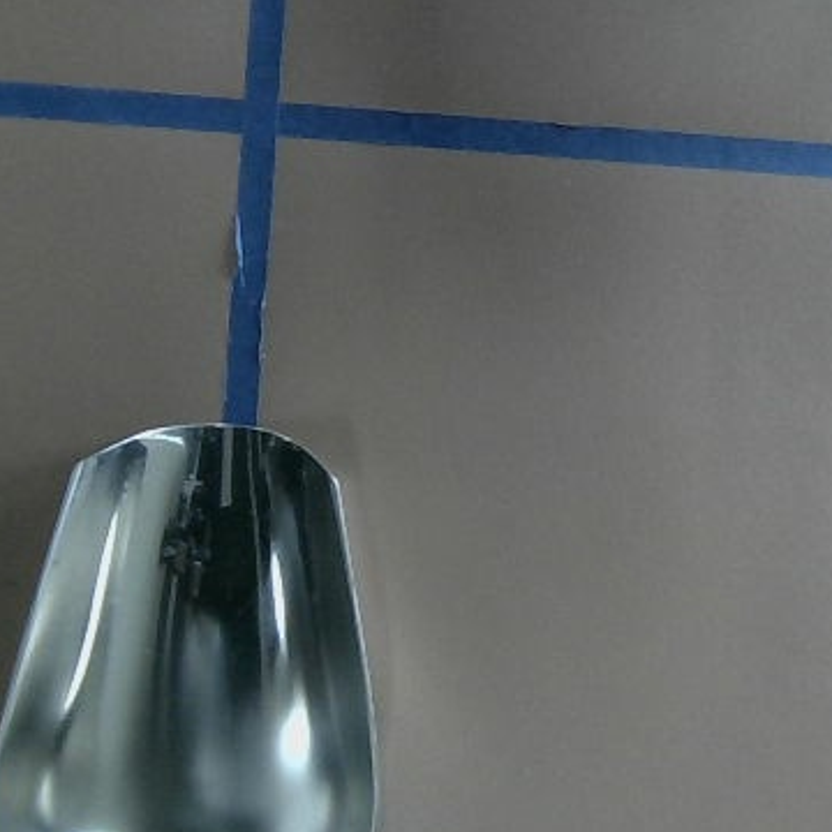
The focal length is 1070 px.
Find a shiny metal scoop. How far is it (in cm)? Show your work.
Location: (181, 793)
Opposite edges: (5, 707), (370, 707)
Size in the image = 370 - 5 = 365 px
Real size ~ 9.4 cm
Depth = focal length * real size / size in the image = 1070 * 9.4 / 365 = 27.6 cm
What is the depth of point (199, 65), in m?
0.310
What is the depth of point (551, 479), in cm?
31.6
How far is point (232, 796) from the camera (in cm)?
28.4
